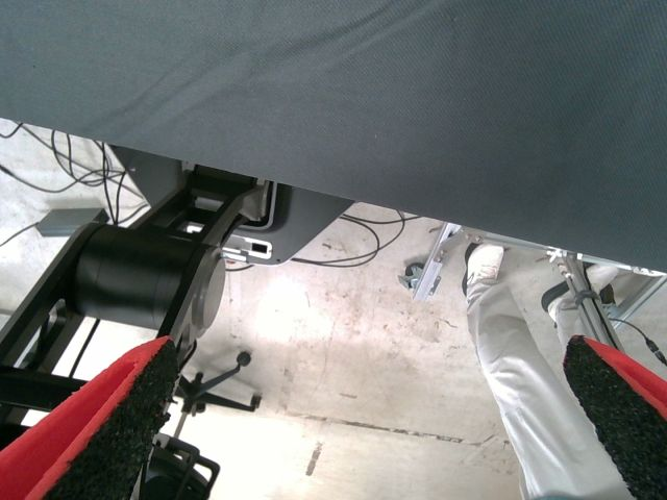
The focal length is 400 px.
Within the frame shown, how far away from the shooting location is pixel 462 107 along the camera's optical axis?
0.169m

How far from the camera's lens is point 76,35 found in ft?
0.536

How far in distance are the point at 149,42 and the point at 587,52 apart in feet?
0.564

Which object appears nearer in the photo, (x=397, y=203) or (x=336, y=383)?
(x=397, y=203)

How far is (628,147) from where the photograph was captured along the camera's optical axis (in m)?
0.173

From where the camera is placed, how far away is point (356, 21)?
5.93 inches

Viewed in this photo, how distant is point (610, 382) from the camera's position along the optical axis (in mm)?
81

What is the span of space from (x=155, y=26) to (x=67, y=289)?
0.399m

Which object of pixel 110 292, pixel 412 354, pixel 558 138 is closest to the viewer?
pixel 558 138

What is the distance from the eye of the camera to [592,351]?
88mm

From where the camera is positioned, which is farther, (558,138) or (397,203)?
(397,203)

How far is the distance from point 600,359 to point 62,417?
0.105 m

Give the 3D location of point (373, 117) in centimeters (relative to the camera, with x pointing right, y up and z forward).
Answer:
(1.6, 6.1, 17.5)

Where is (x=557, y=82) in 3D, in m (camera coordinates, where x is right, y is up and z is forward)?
(0.088, 0.070, 0.158)

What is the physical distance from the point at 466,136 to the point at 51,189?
1429mm

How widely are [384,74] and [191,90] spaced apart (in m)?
0.084

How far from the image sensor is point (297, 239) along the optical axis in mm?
913

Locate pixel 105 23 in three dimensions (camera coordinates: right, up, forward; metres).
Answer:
(-0.092, 0.094, 0.159)

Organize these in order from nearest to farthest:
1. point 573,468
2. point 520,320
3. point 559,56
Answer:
point 559,56 < point 573,468 < point 520,320

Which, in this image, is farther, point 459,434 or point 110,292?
point 459,434

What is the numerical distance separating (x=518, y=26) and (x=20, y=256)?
1783 mm

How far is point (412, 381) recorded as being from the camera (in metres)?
1.788

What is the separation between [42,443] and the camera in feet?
0.205
